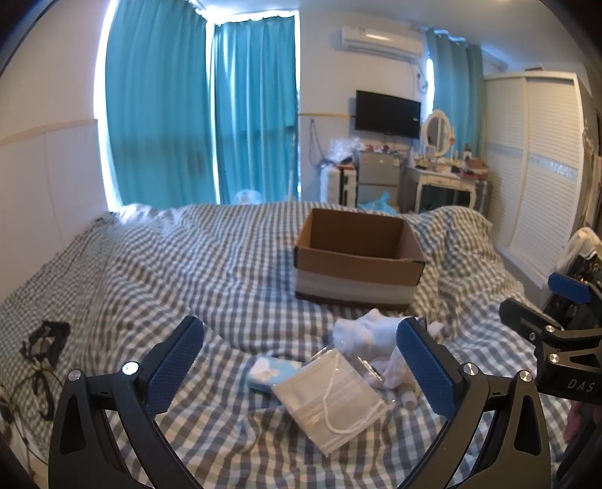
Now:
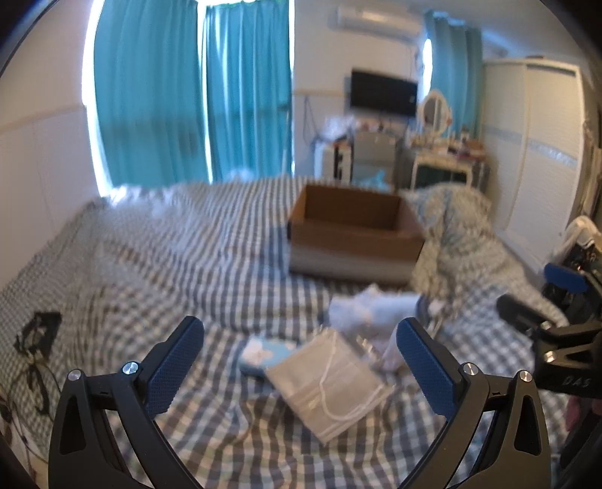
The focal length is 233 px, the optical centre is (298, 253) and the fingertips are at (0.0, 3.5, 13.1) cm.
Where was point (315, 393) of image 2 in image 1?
[319, 409]
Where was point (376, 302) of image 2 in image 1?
[378, 324]
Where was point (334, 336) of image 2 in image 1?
[337, 356]
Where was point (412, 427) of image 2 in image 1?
[410, 440]
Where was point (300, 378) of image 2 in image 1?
[304, 394]
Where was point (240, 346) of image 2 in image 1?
[248, 365]
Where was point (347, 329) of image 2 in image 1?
[349, 350]
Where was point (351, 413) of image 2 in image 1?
[352, 427]
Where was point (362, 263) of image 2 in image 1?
[365, 286]
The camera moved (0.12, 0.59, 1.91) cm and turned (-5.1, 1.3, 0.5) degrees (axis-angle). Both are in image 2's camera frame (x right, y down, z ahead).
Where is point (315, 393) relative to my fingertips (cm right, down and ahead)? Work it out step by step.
Match in image 1: (319, 409)
Lens distortion: too large to triangulate
Depth ≈ 19.2 cm
Right of the camera ≈ 1.6 cm
Down from the camera ≈ 13.3 cm
From the fingertips = (right, down, depth) − fingertips = (1.6, 13.3, 19.2) − (0.0, 3.5, 13.1) = (1.6, 9.8, 6.1) cm
If I closed now, would that point be between the fingertips? no
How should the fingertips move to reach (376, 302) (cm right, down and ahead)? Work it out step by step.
Match in image 1: (378, 324)
Lens distortion: small
Corrected for the turn = (378, 324) rotated by (5.1, -1.3, -0.5) degrees = (371, 301)
Shift in x = 371 − 376 = -5 px, too small to triangulate
Depth ≈ 27.6 cm
Right of the camera ≈ 9.8 cm
Down from the camera ≈ 6.2 cm
From the fingertips = (right, down, depth) − fingertips = (9.8, 6.2, 27.6) − (0.0, 3.5, 13.1) = (9.8, 2.7, 14.5) cm
If I closed now, would that point be between the fingertips? no
